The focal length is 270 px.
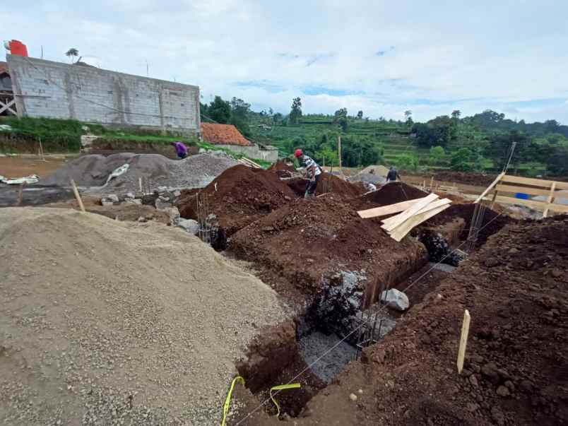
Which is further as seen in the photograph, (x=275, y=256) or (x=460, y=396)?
(x=275, y=256)

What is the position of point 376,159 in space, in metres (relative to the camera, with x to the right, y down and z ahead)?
(10.83, -6.31, 31.42)

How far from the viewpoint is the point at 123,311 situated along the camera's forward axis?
8.18 ft

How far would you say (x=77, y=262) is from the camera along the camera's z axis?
2723 mm

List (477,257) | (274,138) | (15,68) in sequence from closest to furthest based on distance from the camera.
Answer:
(477,257)
(15,68)
(274,138)

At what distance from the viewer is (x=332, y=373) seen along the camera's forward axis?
10.9ft

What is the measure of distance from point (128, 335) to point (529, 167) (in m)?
36.9

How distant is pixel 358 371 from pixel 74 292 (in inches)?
108

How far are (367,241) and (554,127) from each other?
250ft

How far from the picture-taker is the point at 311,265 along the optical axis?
4.23 metres

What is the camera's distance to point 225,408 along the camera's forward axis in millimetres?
2146

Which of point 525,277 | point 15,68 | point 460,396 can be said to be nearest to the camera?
point 460,396

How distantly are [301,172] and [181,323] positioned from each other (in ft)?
38.3

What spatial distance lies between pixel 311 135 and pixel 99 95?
102 ft

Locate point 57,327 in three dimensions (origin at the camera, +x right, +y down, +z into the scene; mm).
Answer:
(-1856, 938, 2191)

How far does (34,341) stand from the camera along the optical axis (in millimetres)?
2080

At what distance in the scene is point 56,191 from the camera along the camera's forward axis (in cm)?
865

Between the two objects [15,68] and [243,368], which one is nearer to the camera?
[243,368]

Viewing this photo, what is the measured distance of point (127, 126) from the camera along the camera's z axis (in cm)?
1769

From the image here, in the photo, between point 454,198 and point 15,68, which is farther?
point 15,68

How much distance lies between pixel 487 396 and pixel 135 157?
40.5 feet

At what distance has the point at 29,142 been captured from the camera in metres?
14.2

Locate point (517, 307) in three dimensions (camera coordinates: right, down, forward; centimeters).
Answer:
(245, 99, 280)
